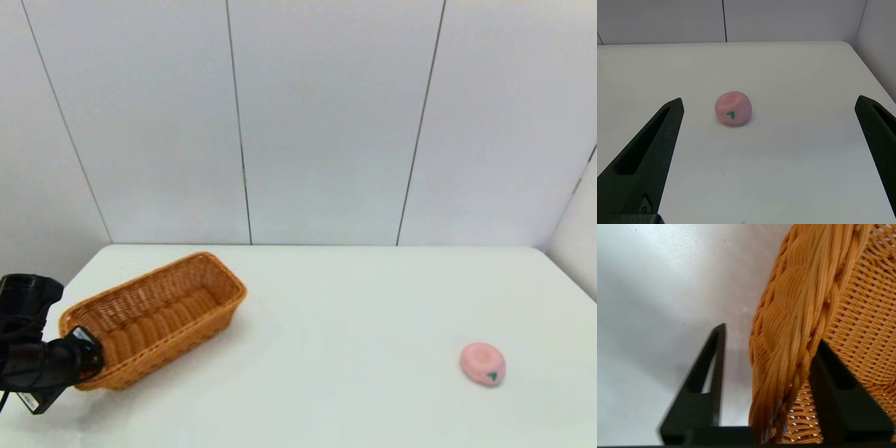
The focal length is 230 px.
Q: Ranking the peach located at (733, 109) and the surface at (604, 15) by distance from the camera, which comes out farther? Answer in JSON.
A: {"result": "surface at (604, 15)"}
Q: Is the surface at (738, 16) nearer than 100 centimeters to the camera or not? Answer in JSON.
A: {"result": true}
Q: Estimate the distance between the camera and the surface at (669, 73). Measure in centimeters. No need to be exact. Answer in JSON.
A: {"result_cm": 52}
